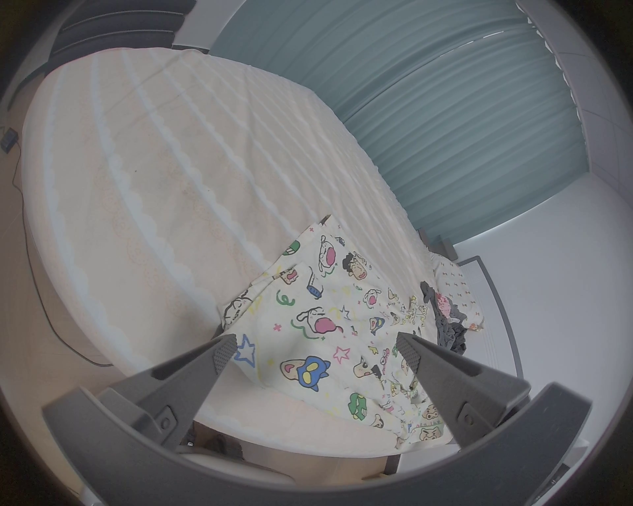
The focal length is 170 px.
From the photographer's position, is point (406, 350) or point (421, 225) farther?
point (421, 225)

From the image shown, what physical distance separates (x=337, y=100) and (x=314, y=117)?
2.811 ft

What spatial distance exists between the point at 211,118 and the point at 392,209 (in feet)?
2.952

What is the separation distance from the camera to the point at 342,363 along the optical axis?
0.599 ft

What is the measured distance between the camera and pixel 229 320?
5.24 inches

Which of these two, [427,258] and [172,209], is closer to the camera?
[172,209]

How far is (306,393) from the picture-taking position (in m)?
0.150

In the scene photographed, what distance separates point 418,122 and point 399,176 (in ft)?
1.644

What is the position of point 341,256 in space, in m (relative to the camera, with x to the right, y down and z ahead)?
(0.044, 0.006, 0.283)

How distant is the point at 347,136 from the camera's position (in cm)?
92.5

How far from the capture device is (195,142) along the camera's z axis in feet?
0.578

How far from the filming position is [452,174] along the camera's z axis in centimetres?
118.4

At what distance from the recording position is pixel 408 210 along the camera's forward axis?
1.568m

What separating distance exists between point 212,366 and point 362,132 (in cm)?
164.2

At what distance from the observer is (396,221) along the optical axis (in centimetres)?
79.6

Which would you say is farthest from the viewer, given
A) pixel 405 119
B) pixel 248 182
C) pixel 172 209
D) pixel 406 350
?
pixel 405 119

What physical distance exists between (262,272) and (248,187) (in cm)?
12.1

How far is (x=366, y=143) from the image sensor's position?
1.280 m

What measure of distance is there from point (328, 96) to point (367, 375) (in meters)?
1.706

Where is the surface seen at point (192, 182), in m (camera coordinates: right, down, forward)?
(-0.138, -0.079, 0.159)

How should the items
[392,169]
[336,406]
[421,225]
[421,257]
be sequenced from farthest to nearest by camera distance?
[421,225] → [392,169] → [421,257] → [336,406]

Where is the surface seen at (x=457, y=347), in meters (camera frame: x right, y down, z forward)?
(0.716, 0.473, 0.634)

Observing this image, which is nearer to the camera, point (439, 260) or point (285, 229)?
point (285, 229)
